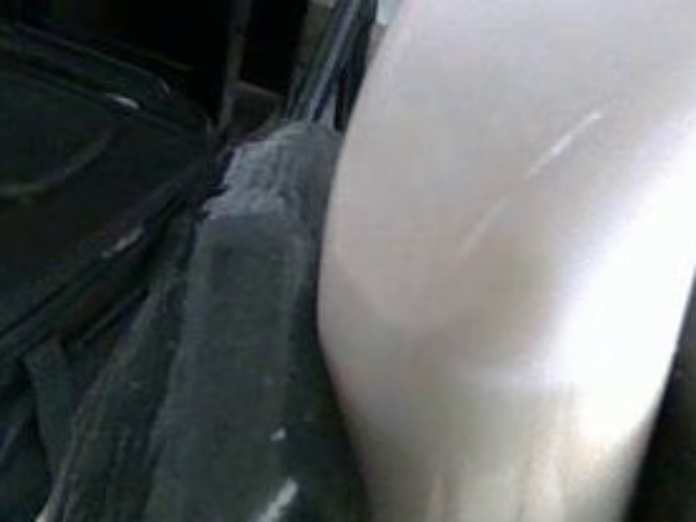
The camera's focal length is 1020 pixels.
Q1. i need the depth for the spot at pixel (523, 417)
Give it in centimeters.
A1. The camera is 6.0 cm from the spot at pixel (523, 417).

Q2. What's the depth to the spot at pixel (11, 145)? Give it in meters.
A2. Roughly 0.883 m.

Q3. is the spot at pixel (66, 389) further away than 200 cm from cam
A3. no

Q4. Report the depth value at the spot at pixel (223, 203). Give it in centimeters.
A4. About 7.1 cm from the camera.

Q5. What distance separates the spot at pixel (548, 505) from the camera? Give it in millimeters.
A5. Its depth is about 65 mm.

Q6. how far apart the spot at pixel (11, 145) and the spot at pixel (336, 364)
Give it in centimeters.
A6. Roughly 87.8 cm.

